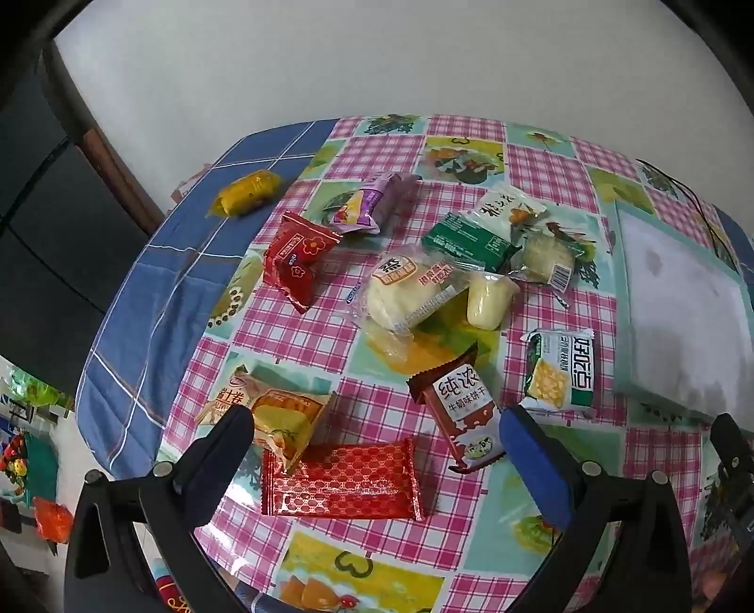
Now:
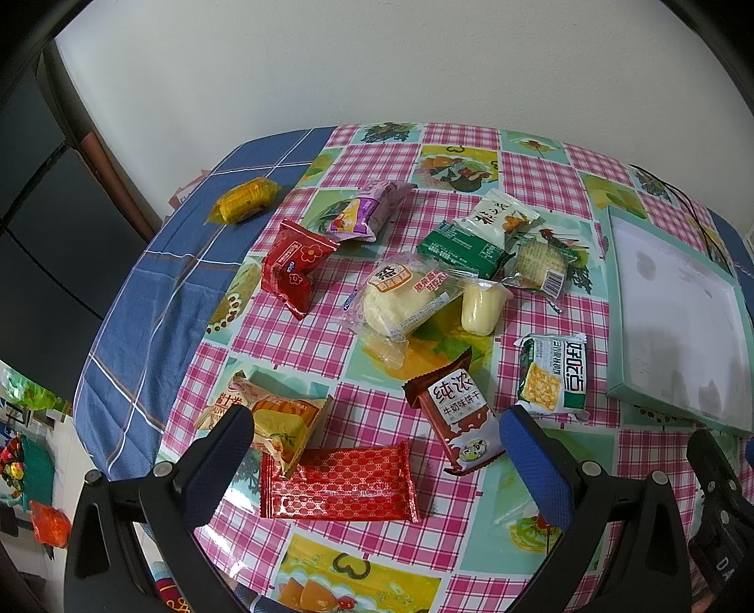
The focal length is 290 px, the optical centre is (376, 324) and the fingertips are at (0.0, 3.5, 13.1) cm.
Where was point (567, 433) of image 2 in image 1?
[574, 430]
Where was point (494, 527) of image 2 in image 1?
[498, 526]
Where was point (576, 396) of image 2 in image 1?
[583, 393]
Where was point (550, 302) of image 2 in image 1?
[557, 296]
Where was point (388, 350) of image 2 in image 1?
[392, 344]
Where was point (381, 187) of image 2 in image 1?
[384, 178]
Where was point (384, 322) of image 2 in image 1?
[388, 315]
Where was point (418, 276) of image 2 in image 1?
[423, 268]
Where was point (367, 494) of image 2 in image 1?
[370, 492]
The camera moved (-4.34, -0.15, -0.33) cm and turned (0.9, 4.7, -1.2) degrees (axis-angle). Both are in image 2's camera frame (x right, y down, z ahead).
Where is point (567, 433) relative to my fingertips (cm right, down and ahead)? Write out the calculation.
In image 1: (574, 430)
Lens distortion: too large to triangulate
Estimated depth ≈ 17.8 cm
Right of the camera ≈ 14.9 cm
Down from the camera ≈ 8.5 cm
From the fingertips = (right, down, depth) − fingertips = (14.9, 8.5, 17.8) − (0.0, 3.5, 13.1) = (14.9, 5.0, 4.7) cm
Would closing now pinch that exact spot? no
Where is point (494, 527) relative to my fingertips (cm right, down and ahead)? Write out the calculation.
In image 1: (498, 526)
Lens distortion: too large to triangulate
Estimated depth ≈ 15.2 cm
Right of the camera ≈ 8.2 cm
Down from the camera ≈ 14.1 cm
From the fingertips = (right, down, depth) − fingertips = (8.2, 14.1, 15.2) − (0.0, 3.5, 13.1) = (8.2, 10.6, 2.1) cm
Would closing now pinch that exact spot? no
